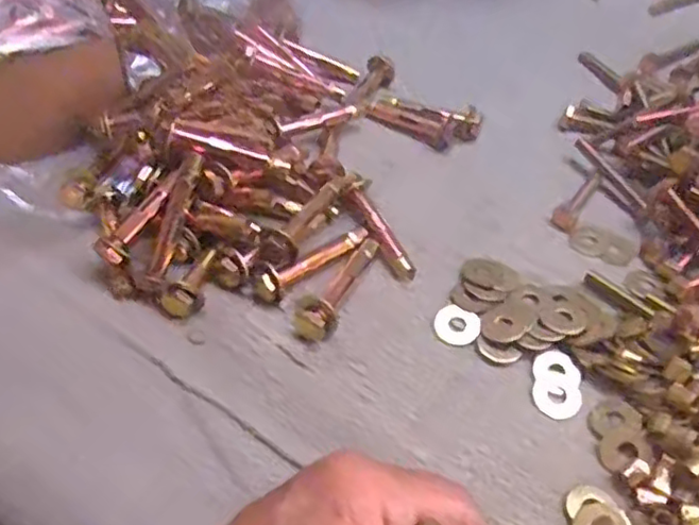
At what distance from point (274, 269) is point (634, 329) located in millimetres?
169

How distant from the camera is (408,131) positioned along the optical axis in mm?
407

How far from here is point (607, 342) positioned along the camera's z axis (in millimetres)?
309

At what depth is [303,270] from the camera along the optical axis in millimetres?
322

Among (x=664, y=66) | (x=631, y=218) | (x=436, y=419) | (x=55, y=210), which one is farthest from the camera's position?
(x=664, y=66)

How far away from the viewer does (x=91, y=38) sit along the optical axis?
339 mm

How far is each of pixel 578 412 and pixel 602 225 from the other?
121mm

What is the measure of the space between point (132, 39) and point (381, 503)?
30.4 centimetres

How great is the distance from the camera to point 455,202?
371mm

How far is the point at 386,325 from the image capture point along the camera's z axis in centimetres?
31.5

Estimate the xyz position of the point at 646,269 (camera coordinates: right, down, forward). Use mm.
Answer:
(155, 4, 354)

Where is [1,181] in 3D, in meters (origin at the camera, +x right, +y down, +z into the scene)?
(-0.157, -0.037, 0.306)

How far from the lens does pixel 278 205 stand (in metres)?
0.342

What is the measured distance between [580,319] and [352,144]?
159 millimetres

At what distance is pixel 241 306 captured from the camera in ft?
1.016

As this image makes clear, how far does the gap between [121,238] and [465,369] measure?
168 millimetres

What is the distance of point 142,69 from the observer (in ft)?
1.262

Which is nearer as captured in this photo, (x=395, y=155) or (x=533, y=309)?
(x=533, y=309)

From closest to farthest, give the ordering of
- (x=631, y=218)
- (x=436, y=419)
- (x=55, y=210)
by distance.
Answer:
1. (x=436, y=419)
2. (x=55, y=210)
3. (x=631, y=218)

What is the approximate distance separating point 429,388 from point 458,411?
0.016m

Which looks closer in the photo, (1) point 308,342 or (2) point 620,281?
(1) point 308,342

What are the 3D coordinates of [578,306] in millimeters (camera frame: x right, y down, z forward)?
(110, 21, 325)
